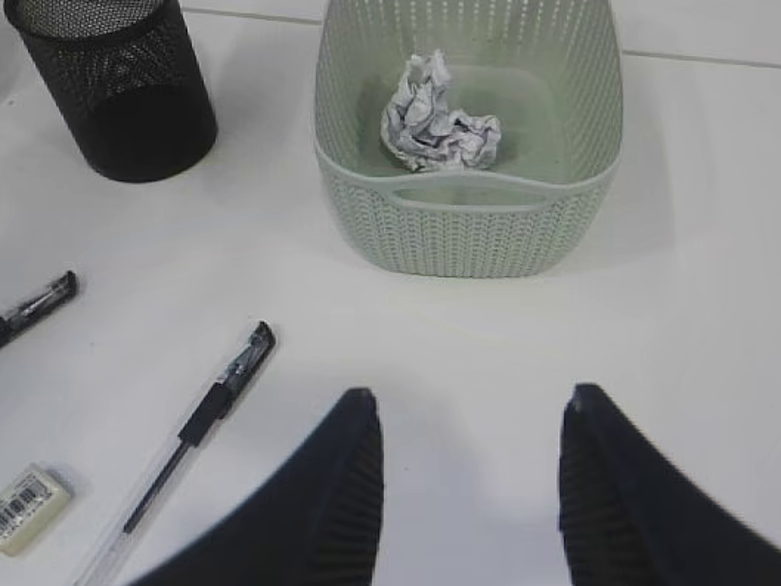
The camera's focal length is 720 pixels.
Question: Gripper needs to go left or right to reach the basket @ (x=520, y=24)?
Answer: Right.

Question: Gripper needs to go left or right to reach the pen holder @ (x=93, y=11)?
Answer: Left.

Question: how much further forward from the gripper tips to the pen holder @ (x=93, y=11)
Answer: 344 mm.

Question: gripper cam: up or down to line up with the pen holder @ (x=93, y=11)?
Answer: Up.

